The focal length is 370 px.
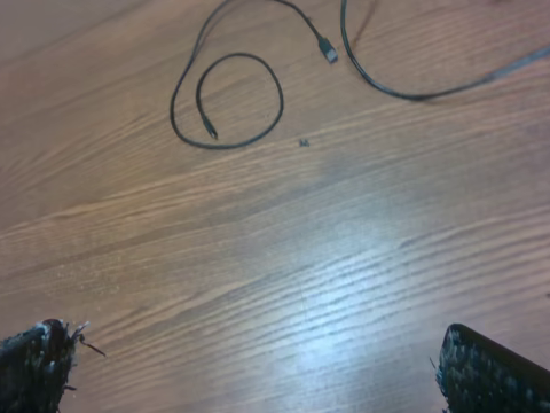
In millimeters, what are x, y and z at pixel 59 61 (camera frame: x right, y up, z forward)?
(-394, 264, 657)

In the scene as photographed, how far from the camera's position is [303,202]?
42.9cm

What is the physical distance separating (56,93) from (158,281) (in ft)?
1.36

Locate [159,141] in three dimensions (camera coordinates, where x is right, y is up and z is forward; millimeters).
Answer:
(-163, 92, 520)

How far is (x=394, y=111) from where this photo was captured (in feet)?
1.45

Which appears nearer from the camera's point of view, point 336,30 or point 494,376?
point 494,376

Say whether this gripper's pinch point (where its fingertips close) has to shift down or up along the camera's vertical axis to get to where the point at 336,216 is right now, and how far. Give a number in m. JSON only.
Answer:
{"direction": "up", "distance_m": 0.024}

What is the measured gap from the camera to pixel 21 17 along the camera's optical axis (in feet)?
2.09

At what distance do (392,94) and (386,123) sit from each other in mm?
40

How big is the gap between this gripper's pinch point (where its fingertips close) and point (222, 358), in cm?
32.2

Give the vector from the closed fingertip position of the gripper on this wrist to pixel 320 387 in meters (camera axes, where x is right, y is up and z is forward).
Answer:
(0.046, -0.137, 0.260)

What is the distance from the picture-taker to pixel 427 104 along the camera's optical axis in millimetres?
434

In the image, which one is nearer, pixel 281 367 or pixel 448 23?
pixel 281 367

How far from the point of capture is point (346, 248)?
15.65 inches

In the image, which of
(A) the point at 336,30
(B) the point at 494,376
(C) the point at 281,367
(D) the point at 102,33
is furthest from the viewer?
(D) the point at 102,33

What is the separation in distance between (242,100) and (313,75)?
0.10 metres

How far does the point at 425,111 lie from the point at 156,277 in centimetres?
37.0

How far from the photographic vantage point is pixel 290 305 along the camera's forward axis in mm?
390

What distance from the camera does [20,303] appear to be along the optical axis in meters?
0.48

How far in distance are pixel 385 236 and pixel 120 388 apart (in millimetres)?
332

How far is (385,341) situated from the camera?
35.6 cm

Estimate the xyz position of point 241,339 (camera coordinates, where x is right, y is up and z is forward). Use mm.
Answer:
(-36, -139, 390)

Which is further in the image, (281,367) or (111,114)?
(111,114)

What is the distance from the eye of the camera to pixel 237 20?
571mm

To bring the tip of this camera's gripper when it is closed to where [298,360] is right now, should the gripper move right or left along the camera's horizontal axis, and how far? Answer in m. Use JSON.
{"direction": "right", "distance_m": 0.027}

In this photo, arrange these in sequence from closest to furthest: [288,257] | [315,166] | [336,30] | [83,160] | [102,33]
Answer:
[288,257], [315,166], [336,30], [83,160], [102,33]

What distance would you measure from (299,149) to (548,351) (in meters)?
0.31
